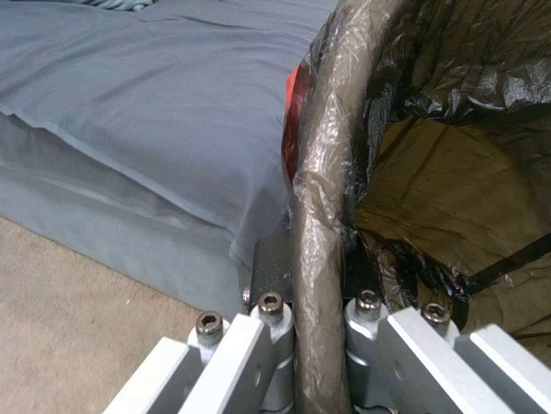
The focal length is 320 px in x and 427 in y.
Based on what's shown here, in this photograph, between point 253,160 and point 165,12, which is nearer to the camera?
point 253,160

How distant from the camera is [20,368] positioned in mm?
547

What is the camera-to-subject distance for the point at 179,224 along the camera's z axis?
1.526 ft

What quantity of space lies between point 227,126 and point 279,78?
0.15 metres

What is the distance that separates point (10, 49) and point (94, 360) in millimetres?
497

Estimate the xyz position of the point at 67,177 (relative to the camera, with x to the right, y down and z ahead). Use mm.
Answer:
(-339, -35, 523)

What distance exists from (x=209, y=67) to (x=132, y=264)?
0.32m

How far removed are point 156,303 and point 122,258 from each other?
0.313ft

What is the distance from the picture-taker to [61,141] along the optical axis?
484 mm

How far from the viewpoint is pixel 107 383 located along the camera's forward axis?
0.53 m

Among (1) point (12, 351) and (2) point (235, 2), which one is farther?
(2) point (235, 2)

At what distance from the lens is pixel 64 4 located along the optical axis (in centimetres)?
87.2

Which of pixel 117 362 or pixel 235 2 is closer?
pixel 117 362

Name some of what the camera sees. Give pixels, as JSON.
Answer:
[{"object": "trash bin", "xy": [321, 181]}]

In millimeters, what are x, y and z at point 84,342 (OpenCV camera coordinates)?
(-342, 182, 576)

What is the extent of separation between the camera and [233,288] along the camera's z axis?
20.80 inches

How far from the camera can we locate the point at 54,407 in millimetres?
507

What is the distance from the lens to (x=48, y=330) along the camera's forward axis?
59.2 centimetres
